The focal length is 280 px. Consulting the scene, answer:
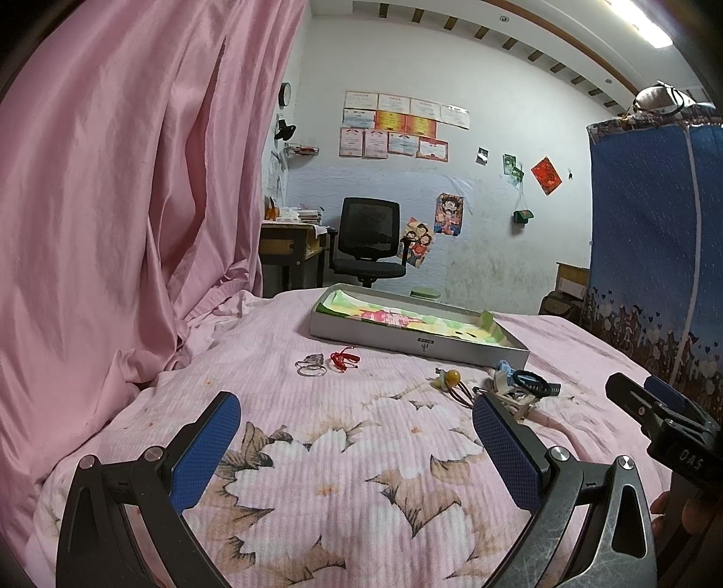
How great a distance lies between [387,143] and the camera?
2037 millimetres

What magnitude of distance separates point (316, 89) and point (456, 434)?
2727 millimetres

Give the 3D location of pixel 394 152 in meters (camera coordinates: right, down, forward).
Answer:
(0.319, -1.383, 2.061)

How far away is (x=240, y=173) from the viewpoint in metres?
0.874

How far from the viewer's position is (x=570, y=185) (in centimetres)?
209.2

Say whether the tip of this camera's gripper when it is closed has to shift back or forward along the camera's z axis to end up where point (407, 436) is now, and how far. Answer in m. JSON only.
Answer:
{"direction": "forward", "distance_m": 0.056}

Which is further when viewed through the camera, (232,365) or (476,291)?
(476,291)

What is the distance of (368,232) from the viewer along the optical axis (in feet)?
6.722

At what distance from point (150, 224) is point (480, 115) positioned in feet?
9.092

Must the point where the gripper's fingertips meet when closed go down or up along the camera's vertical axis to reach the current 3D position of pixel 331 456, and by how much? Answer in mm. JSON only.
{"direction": "down", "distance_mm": 57}

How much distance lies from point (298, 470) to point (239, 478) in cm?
3.8

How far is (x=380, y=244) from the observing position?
207.0 cm

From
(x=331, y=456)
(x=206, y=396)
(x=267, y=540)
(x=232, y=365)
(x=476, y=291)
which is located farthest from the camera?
(x=476, y=291)

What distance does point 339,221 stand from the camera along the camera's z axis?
2.205 m

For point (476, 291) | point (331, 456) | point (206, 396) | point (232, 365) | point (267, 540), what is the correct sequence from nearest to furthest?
point (267, 540)
point (331, 456)
point (206, 396)
point (232, 365)
point (476, 291)

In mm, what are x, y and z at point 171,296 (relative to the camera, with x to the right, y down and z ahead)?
(-447, -47, 561)

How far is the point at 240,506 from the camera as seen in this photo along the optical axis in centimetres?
12.3

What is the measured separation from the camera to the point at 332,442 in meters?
0.178

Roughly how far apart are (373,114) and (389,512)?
260.5 centimetres

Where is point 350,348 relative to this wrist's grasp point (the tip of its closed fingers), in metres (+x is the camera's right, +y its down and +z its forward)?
(-0.008, 0.009, 0.241)

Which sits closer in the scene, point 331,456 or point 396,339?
point 331,456

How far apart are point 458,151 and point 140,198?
247.6 centimetres

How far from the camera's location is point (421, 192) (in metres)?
2.161

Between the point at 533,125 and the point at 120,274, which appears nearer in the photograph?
the point at 120,274

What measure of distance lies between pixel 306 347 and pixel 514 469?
30.4 centimetres

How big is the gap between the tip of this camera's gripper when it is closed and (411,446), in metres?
0.082

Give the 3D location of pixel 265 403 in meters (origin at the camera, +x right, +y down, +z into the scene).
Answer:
(-0.074, 0.071, 0.209)
